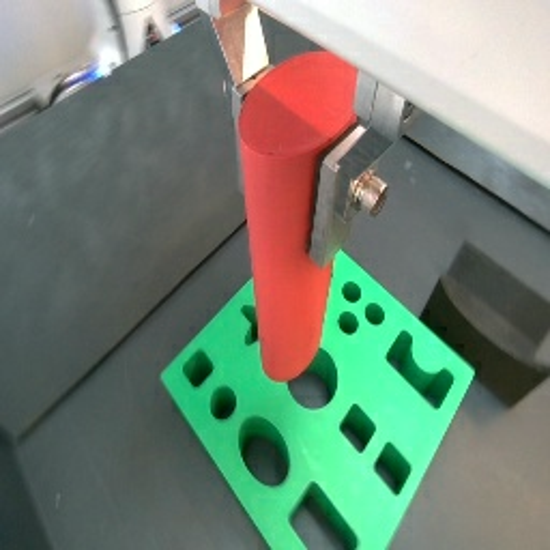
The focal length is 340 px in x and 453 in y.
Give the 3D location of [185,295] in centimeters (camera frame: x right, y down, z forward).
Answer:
(-11.0, 1.8, 45.0)

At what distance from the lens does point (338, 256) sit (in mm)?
411

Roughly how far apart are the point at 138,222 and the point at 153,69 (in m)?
0.150

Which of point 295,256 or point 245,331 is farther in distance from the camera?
point 245,331

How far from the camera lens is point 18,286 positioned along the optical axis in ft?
1.164

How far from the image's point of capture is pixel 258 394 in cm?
33.6

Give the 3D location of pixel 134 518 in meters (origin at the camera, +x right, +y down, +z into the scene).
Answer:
(-0.134, 0.181, 0.333)

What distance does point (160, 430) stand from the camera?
0.371m

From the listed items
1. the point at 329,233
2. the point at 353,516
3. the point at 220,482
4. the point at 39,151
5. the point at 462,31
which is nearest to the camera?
the point at 462,31

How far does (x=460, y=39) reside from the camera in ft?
0.206

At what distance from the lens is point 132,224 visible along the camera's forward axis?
1.353 feet

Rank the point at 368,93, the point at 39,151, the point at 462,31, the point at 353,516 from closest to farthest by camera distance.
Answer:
the point at 462,31
the point at 368,93
the point at 353,516
the point at 39,151

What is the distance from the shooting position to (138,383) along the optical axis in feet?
1.299

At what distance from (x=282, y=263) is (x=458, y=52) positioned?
98 mm

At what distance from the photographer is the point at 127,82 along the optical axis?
41.7cm

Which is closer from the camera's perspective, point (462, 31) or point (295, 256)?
point (462, 31)

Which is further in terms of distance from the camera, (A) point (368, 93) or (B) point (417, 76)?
(A) point (368, 93)

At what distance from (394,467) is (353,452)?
51 millimetres

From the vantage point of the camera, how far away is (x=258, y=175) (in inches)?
4.92

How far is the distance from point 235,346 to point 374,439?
15.4 centimetres

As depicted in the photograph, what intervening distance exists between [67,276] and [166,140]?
0.560 feet

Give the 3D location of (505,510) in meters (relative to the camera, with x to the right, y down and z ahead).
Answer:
(0.234, 0.172, 0.328)

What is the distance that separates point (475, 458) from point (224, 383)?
0.270 m
